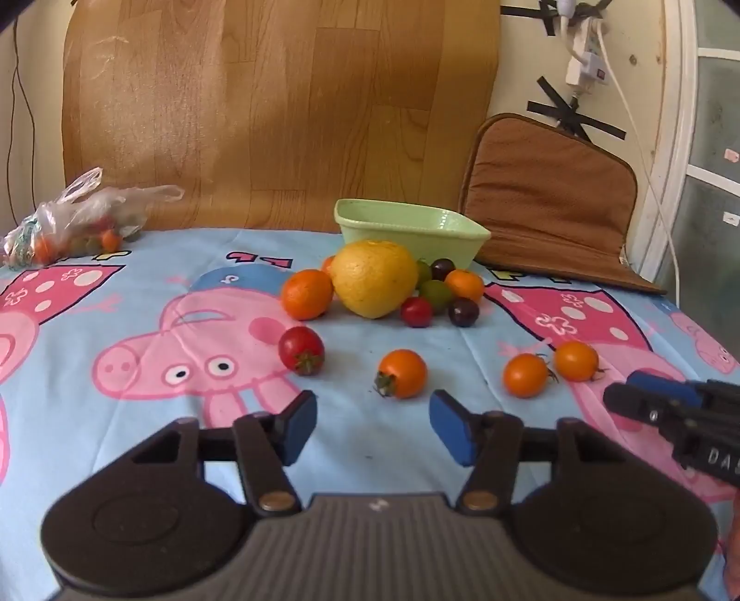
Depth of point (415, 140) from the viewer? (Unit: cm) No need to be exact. 47 centimetres.
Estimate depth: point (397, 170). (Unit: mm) 496 millimetres.
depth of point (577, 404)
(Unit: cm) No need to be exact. 21 centimetres.
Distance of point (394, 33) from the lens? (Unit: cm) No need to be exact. 36 centimetres.
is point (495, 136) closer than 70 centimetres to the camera Yes.
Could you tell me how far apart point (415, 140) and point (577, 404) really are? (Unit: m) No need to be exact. 0.43 metres.
